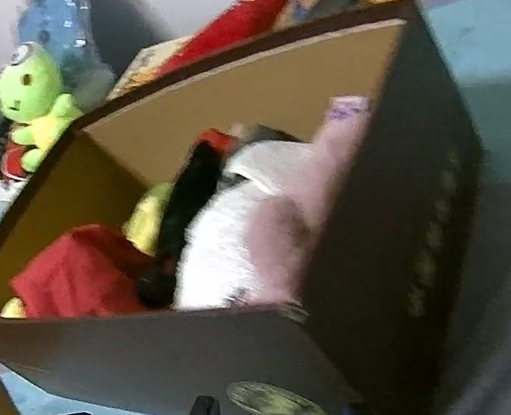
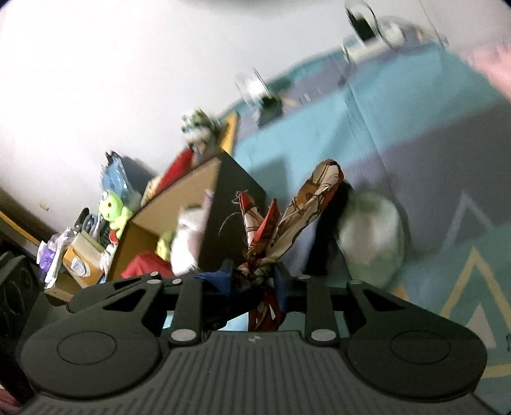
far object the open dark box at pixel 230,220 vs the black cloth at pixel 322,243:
the open dark box
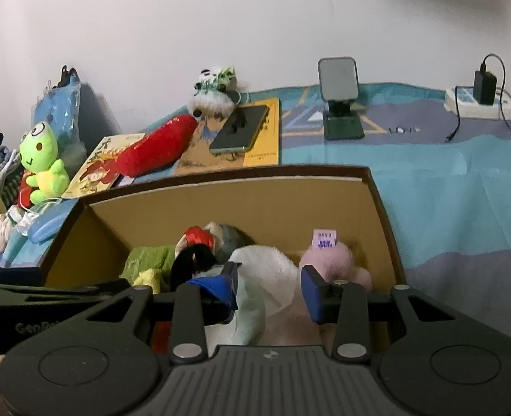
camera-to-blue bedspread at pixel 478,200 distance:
292mm
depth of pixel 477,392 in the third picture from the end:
229mm
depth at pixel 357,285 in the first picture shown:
205mm
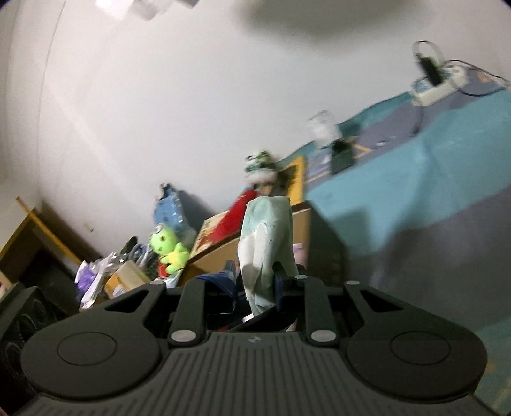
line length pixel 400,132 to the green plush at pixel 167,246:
795mm
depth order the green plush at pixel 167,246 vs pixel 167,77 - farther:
the green plush at pixel 167,246
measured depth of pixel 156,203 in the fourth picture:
1003mm
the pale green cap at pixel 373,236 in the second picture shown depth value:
224mm
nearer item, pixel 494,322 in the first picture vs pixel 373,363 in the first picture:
pixel 373,363 in the first picture
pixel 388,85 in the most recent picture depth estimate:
501mm
